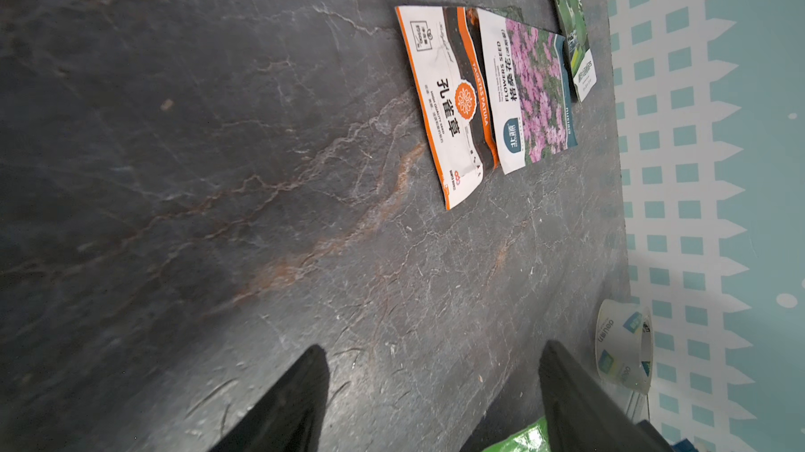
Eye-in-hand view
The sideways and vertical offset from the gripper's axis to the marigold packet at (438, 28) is 4 millimeters right and 90 millimeters up.
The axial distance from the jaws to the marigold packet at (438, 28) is 146 millimeters.
